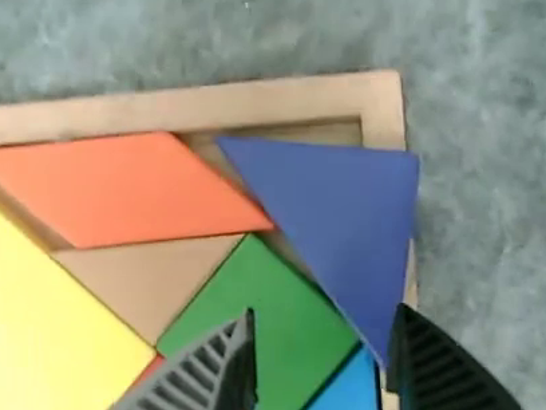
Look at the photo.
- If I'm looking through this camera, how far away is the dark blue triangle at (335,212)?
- 13.9 centimetres
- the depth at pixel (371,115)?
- 14.0 centimetres
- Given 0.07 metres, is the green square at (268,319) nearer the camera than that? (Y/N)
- N
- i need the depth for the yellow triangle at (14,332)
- 14.6 centimetres
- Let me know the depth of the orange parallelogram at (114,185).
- 14.5 centimetres
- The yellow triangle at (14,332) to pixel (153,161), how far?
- 5.1 centimetres
